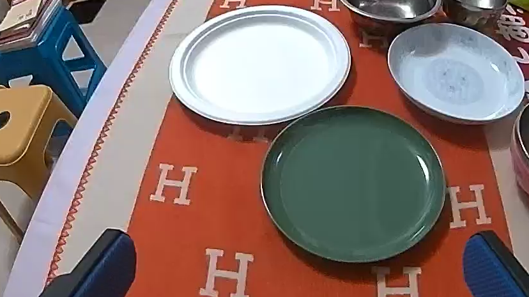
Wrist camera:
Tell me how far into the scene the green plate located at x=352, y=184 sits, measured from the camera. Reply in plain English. From the look of it, the green plate located at x=352, y=184 is 14.8 inches from the camera.
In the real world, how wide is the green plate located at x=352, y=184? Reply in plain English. Measured across, the green plate located at x=352, y=184 comes to 6.9 inches.
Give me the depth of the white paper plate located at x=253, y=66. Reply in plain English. From the viewpoint of this photo, the white paper plate located at x=253, y=66 is 19.7 inches away.
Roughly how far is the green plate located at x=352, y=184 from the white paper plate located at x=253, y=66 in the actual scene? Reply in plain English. The direct distance between the green plate located at x=352, y=184 and the white paper plate located at x=253, y=66 works out to 8.4 inches.
